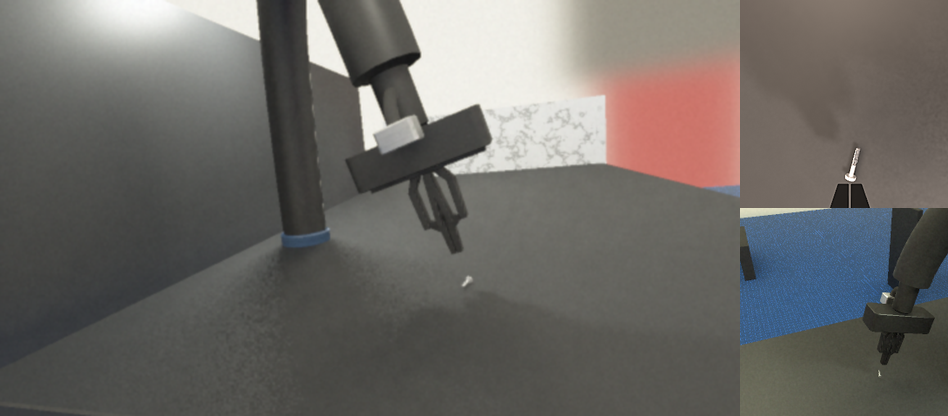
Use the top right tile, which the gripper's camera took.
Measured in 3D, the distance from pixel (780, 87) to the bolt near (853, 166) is 8cm.
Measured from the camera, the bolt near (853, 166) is 16cm away.
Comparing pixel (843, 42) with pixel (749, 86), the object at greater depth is pixel (749, 86).
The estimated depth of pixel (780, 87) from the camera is 18cm.
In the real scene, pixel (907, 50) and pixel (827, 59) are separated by 5cm, point to point.
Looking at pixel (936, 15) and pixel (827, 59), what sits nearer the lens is pixel (936, 15).
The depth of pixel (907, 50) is 15cm.
